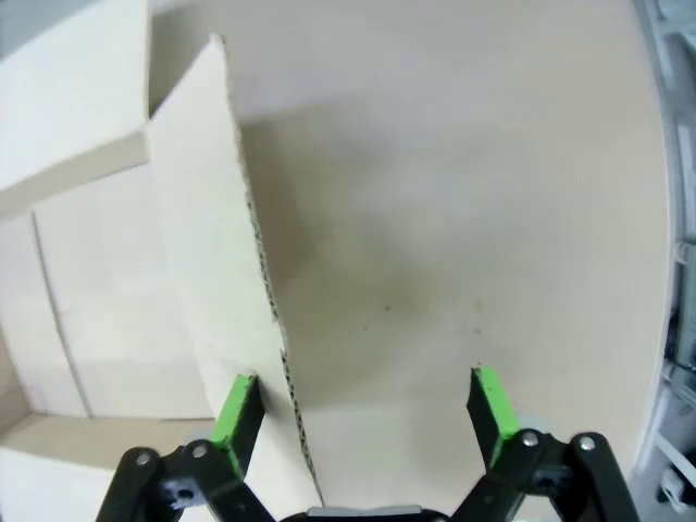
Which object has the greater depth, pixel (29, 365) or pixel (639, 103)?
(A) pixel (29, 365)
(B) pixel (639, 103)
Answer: (A)
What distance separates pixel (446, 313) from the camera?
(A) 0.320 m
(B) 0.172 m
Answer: (A)
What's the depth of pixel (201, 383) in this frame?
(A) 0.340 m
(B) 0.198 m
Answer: (A)
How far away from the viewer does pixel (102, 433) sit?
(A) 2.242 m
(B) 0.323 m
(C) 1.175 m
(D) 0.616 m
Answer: (B)
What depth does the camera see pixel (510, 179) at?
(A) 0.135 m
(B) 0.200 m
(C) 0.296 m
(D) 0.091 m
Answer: (C)
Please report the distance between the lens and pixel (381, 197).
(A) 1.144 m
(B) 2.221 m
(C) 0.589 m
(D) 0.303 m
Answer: (D)
